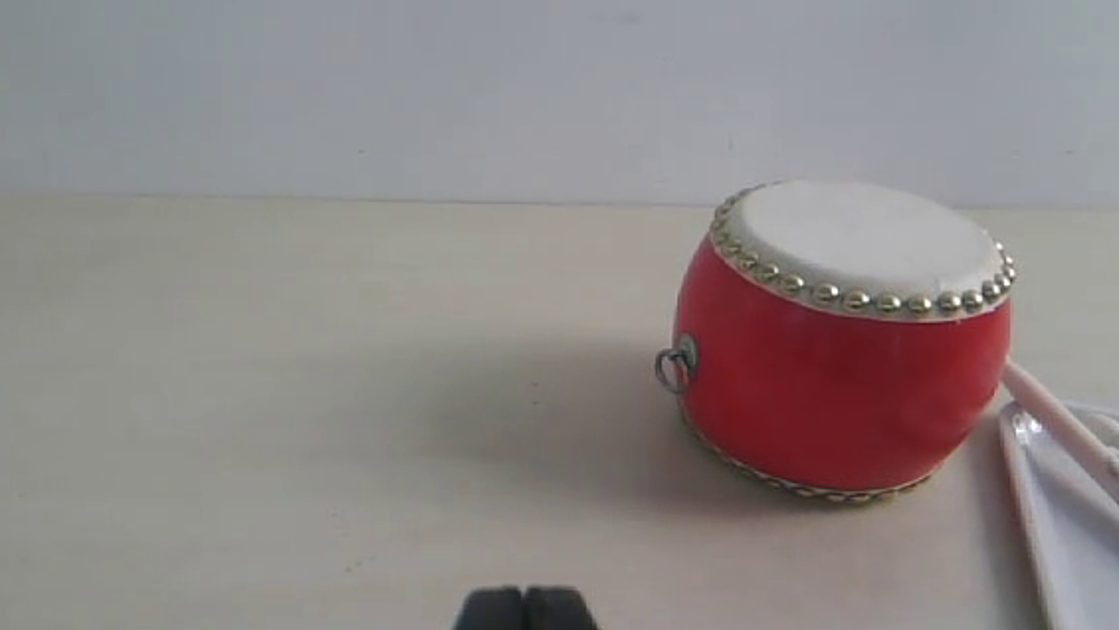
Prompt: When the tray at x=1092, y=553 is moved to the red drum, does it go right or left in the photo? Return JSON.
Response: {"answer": "left"}

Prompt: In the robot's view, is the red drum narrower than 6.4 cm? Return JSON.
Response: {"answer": false}

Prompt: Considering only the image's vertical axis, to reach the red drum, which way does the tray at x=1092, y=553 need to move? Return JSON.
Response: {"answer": "up"}

